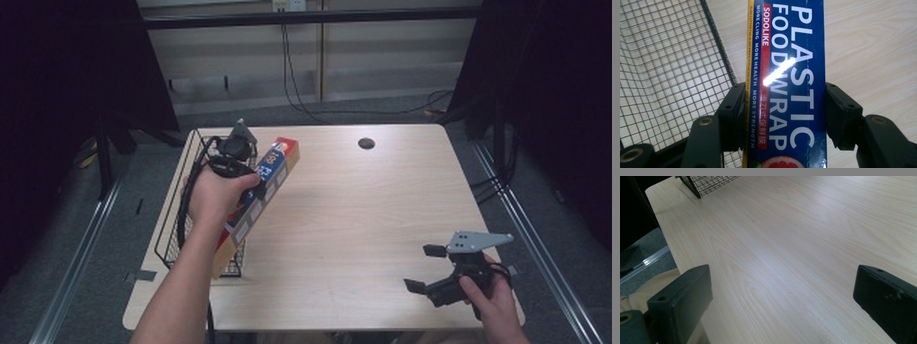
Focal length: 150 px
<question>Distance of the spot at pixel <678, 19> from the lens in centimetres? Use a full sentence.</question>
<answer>From the look of it, the spot at pixel <678, 19> is 26.0 cm from the camera.</answer>
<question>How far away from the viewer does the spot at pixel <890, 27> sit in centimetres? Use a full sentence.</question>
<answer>The camera sees the spot at pixel <890, 27> at a depth of 29.2 cm.</answer>
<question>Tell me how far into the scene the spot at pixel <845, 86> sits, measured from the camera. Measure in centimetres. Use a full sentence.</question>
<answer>The spot at pixel <845, 86> lies at roughly 27.9 cm from the camera.</answer>
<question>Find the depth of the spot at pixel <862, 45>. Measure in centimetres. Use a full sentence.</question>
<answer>The distance between the lens and the spot at pixel <862, 45> is 28.6 cm.</answer>
